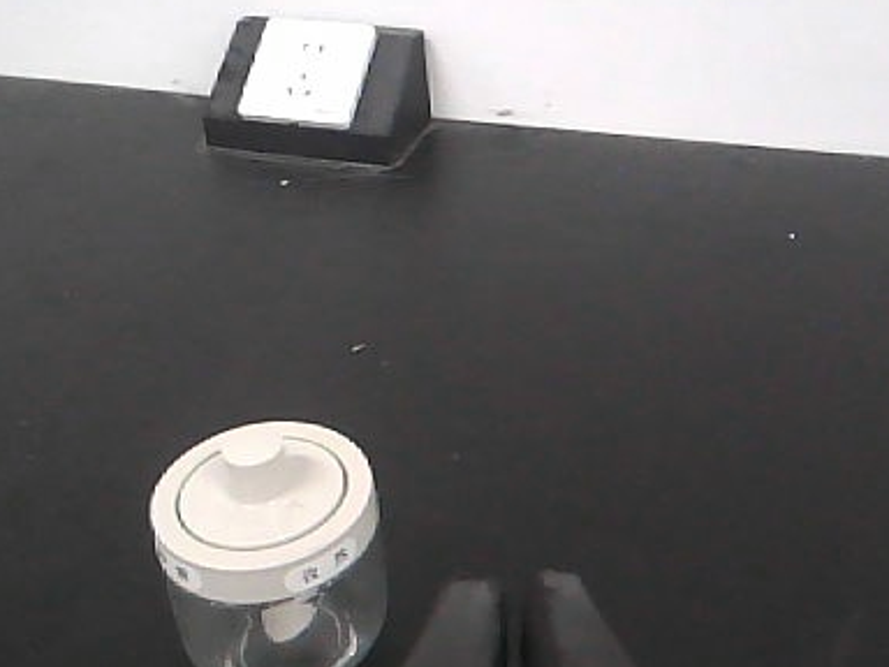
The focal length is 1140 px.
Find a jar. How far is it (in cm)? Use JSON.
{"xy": [267, 508], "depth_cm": 40.1}
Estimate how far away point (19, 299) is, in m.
0.68
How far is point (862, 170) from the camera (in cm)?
78.2
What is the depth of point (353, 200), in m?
0.77
